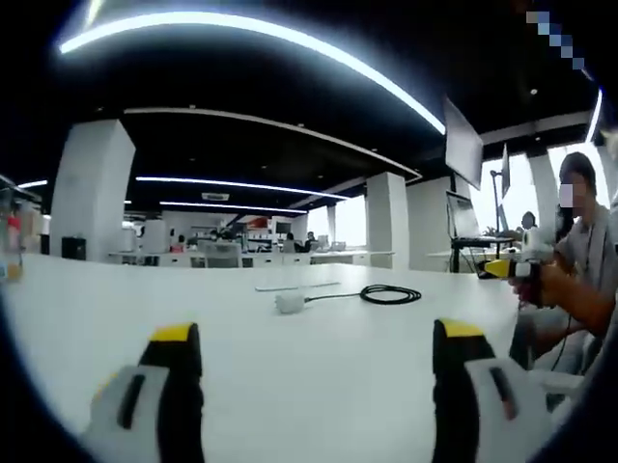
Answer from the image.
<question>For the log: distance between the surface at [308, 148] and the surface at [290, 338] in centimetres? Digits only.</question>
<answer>391.3</answer>
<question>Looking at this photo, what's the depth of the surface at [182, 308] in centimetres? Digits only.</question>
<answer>35.0</answer>
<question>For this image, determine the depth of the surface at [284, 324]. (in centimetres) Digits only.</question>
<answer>32.3</answer>
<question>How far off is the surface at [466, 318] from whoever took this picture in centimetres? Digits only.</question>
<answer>25.2</answer>
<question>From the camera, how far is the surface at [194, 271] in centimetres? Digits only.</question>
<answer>89.1</answer>
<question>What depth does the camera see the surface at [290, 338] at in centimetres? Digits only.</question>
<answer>26.9</answer>
